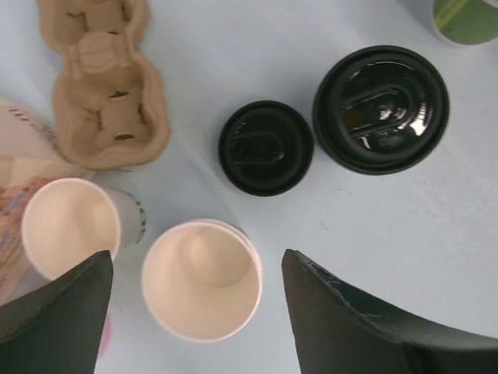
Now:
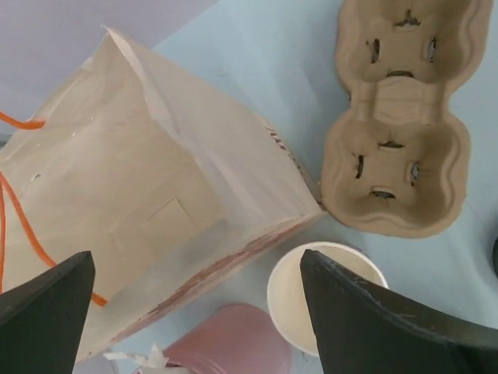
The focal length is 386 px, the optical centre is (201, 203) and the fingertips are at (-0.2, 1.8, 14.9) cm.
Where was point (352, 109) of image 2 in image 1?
[66, 69]
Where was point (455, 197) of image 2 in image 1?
[159, 117]
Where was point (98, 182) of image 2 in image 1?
out of view
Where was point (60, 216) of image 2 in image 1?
out of view
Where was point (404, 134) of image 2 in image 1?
[119, 81]
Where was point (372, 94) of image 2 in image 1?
[78, 53]
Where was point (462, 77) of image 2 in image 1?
[134, 22]
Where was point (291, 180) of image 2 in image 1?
[30, 143]
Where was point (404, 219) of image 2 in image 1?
[130, 148]
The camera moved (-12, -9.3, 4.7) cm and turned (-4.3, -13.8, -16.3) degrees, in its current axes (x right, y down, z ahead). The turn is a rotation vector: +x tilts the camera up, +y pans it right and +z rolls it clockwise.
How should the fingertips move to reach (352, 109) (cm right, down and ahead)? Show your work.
In image 1: (66, 69)
Lens distortion: small
Corrected for the turn = (66, 69) rotated by (4.3, 13.8, 16.3) degrees = (206, 23)
Shift in x = 206 - 352 = -146 px
Pixels from centre = 206 - 201 = 5 px
Depth = (focal length * move right - pixels from centre * move ahead) / shift = (386 * (-12) - 5 * 4.7) / (-146) = (-4632 - 23.5) / (-146) = -4655.5 / (-146) = 31.9 cm
Right of the camera ≈ 12.6 cm
Down from the camera ≈ -7.7 cm
From the fingertips = (right, down, depth) - fingertips = (12.6, -7.7, 31.9) - (-0.2, 1.8, 14.9) = (12.8, -9.5, 17.0) cm
Between the fingers? no
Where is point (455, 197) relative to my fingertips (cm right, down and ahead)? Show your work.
In image 1: (159, 117)
Lens distortion: small
Corrected for the turn = (159, 117) rotated by (4.3, 13.8, 16.3) degrees = (282, 90)
Shift in x = 282 - 455 = -173 px
Pixels from centre = 282 - 201 = 81 px
Depth = (focal length * move right - pixels from centre * move ahead) / shift = (386 * (-12) - 81 * 4.7) / (-173) = (-4632 - 380.7) / (-173) = -5012.7 / (-173) = 29.0 cm
Right of the camera ≈ 19.3 cm
Down from the camera ≈ -0.4 cm
From the fingertips = (right, down, depth) - fingertips = (19.3, -0.4, 29.0) - (-0.2, 1.8, 14.9) = (19.5, -2.2, 14.1) cm
Between the fingers? no
